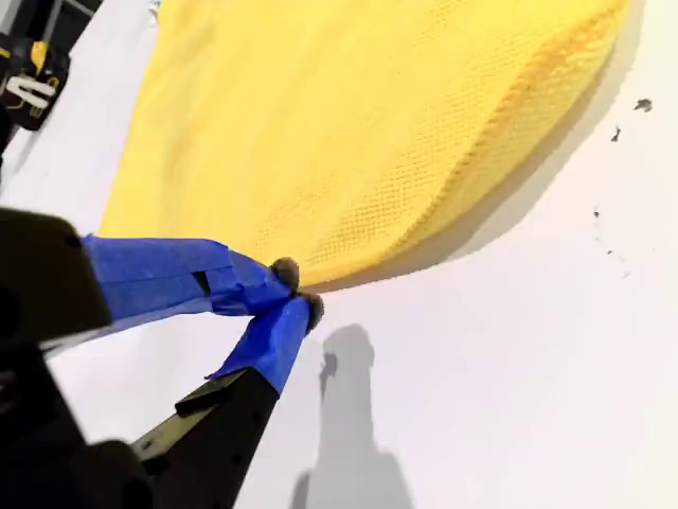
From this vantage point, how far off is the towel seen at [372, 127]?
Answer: 17.7 centimetres
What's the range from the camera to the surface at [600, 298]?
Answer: 11.0 centimetres
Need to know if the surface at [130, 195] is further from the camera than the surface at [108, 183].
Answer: no
